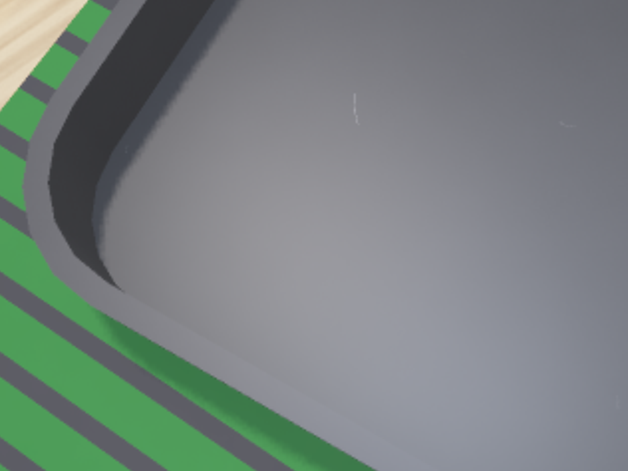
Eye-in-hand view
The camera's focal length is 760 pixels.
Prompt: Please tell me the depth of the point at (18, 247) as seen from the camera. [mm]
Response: 177 mm.

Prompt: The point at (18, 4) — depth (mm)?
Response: 201 mm.

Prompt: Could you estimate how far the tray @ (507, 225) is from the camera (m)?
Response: 0.161 m.

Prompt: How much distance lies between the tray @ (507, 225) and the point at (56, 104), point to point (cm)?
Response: 9.6 cm.

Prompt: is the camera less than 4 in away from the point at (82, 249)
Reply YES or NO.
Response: NO.

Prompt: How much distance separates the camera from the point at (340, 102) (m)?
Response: 0.175 m.

